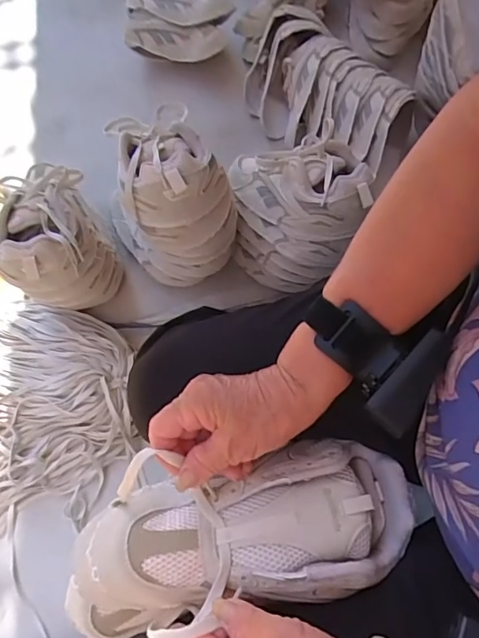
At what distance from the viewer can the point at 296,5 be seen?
983 millimetres

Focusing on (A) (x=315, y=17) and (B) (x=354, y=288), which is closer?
(B) (x=354, y=288)

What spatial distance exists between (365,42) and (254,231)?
0.58 m

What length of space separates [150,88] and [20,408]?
69.4 cm

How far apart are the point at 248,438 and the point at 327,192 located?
0.39 metres

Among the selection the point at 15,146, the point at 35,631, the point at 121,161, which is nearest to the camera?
the point at 121,161

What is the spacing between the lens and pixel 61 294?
0.67m

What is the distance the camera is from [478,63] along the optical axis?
766mm

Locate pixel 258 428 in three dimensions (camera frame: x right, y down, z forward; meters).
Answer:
(0.012, 0.069, 0.305)

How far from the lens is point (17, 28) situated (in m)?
1.08

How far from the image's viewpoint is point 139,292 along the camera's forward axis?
84.0cm

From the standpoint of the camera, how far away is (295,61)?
91.2 centimetres

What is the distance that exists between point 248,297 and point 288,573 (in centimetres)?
55.1

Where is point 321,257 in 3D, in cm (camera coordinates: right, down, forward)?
(11.2, -8.5, 66.5)

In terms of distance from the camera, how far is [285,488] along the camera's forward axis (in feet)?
1.14

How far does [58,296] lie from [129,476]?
0.40 m

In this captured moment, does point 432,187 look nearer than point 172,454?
Yes

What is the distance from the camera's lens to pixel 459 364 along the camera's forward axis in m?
0.31

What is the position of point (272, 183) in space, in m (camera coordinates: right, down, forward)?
(0.045, -0.183, 0.655)

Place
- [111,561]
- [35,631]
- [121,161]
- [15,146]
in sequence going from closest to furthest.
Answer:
[111,561] < [121,161] < [35,631] < [15,146]

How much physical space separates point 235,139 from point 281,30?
222mm

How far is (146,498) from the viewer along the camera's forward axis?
37.5 centimetres

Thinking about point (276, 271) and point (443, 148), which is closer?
point (443, 148)
